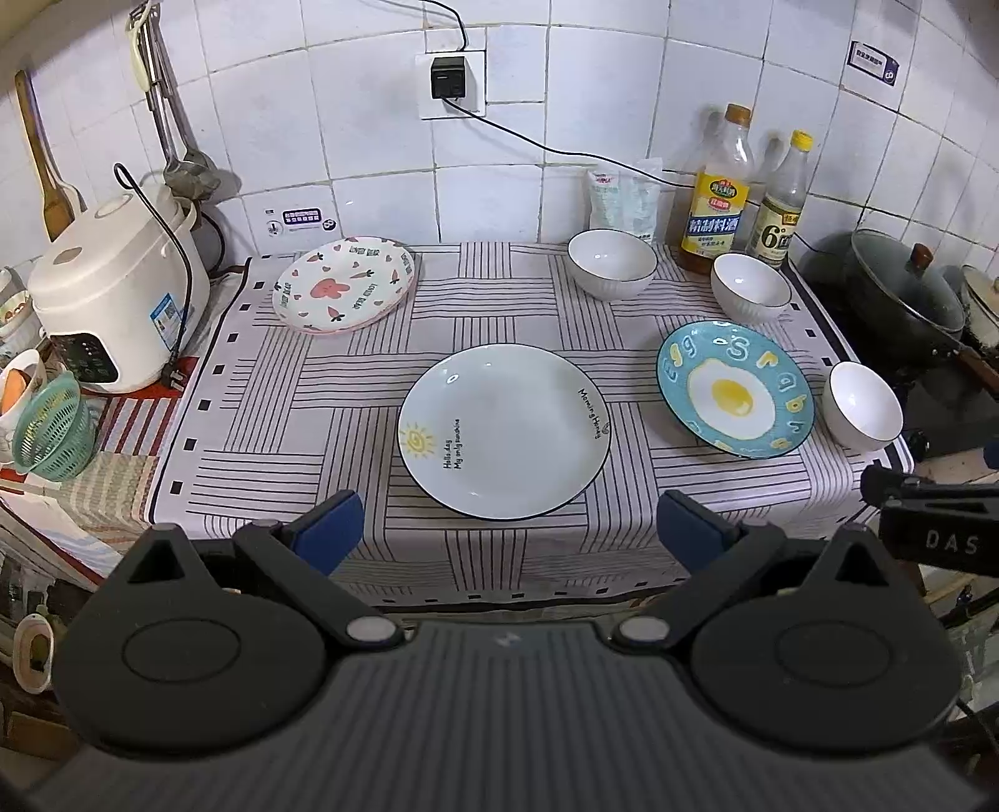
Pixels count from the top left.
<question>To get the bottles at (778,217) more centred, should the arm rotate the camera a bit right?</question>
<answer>yes</answer>
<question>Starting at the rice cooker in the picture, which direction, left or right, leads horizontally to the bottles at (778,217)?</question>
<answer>right</answer>
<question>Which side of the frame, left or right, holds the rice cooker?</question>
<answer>left</answer>
